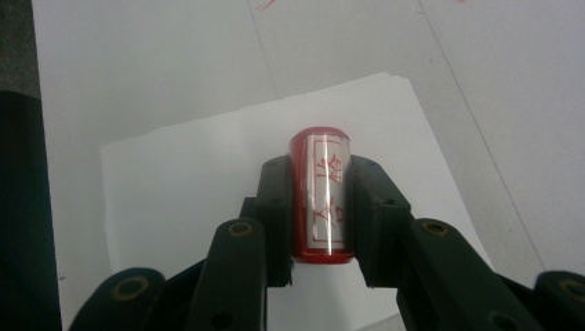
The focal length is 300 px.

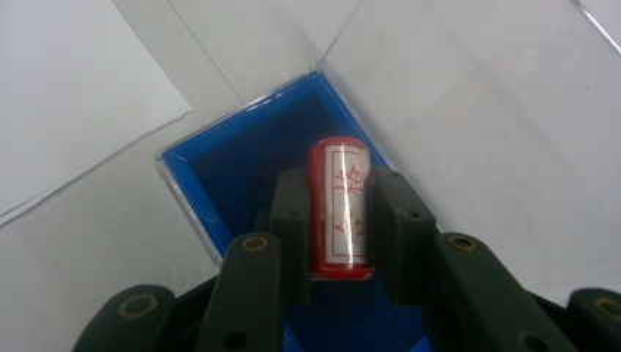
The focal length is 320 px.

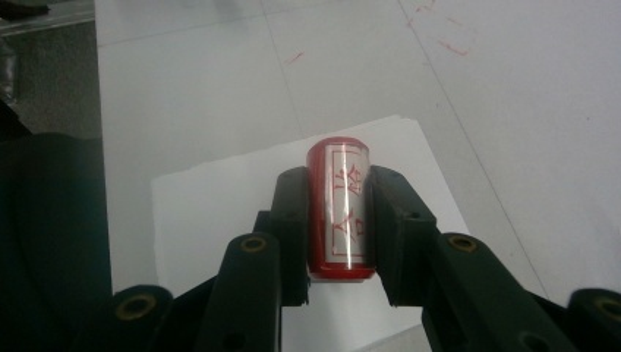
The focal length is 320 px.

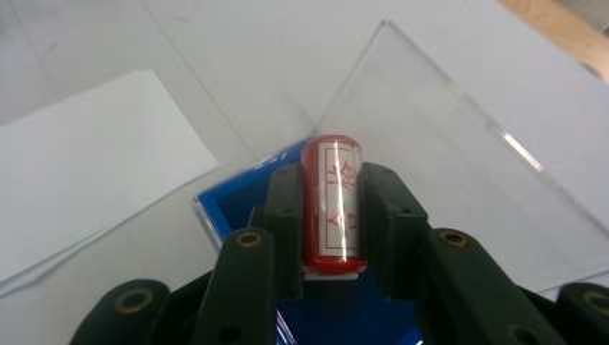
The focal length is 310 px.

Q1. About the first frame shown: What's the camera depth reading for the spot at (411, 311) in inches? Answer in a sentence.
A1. Looking through the camera, the spot at (411, 311) is about 2.7 in away.

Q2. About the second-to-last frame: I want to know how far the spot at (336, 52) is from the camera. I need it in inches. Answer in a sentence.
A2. The spot at (336, 52) appears at a camera distance of 7.9 in.

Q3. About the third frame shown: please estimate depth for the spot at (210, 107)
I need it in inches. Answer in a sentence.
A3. The camera is separated from the spot at (210, 107) by 7.2 in.

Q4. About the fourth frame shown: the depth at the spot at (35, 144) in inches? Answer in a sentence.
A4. The spot at (35, 144) has a depth from the camera of 8.0 in.

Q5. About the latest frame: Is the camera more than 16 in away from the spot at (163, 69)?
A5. No

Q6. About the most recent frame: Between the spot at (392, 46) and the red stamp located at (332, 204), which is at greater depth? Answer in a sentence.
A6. Comparing how far the spot at (392, 46) and the red stamp located at (332, 204) are from the camera, the farther is the spot at (392, 46).

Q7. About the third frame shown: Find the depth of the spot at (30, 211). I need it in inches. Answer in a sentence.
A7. The camera depth at the spot at (30, 211) is 8.7 in.

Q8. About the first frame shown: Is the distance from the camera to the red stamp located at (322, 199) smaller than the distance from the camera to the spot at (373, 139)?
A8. Yes

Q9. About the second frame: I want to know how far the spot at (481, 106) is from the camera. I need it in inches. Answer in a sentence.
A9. The spot at (481, 106) sits 7.0 in from the camera.

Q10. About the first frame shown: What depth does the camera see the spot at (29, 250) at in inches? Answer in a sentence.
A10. The z-distance from the camera to the spot at (29, 250) is 6.0 in.

